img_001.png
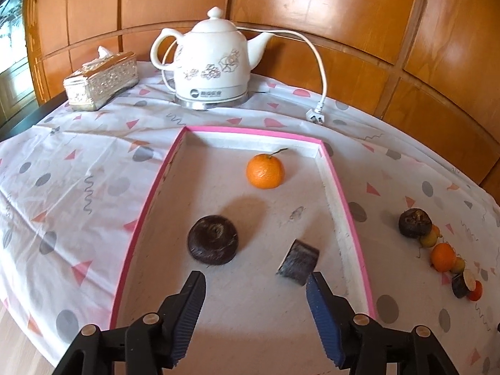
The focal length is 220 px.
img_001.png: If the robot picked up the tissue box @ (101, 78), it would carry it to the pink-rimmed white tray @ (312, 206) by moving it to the right in the frame.
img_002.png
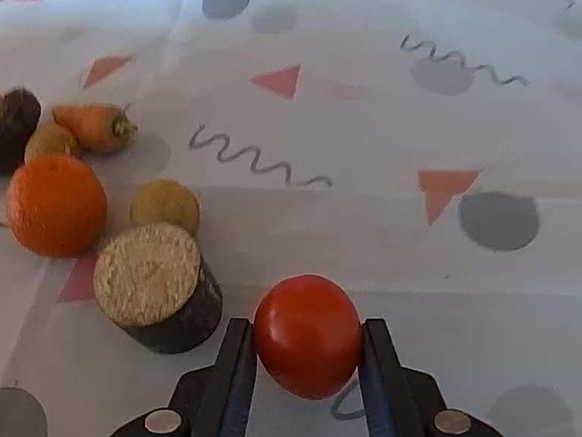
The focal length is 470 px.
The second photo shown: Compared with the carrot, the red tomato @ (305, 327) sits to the right in the photo.
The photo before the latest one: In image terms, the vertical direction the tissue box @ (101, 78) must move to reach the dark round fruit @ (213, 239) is down.
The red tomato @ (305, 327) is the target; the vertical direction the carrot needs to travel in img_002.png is down.
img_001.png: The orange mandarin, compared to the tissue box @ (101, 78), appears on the right side in the image.
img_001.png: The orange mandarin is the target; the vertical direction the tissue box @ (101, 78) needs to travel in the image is down.
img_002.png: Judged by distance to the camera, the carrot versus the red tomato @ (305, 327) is farther.
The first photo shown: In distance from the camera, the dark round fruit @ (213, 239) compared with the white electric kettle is closer.
